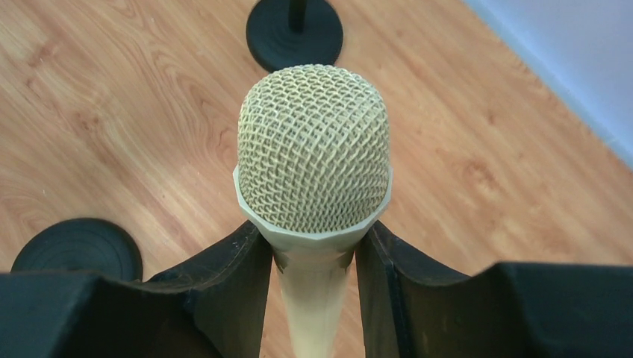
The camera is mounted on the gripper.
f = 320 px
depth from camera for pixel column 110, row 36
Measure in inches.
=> 14 in
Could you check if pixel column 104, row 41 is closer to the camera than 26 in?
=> yep
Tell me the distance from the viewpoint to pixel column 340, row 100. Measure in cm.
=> 8 cm
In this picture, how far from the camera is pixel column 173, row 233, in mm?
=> 319 mm
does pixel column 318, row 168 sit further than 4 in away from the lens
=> nope
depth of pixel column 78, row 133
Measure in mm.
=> 323 mm
